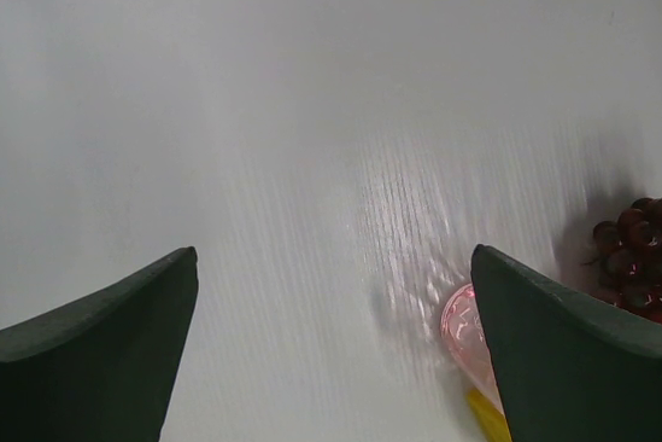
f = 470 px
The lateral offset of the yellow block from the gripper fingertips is eleven centimetres to the right.
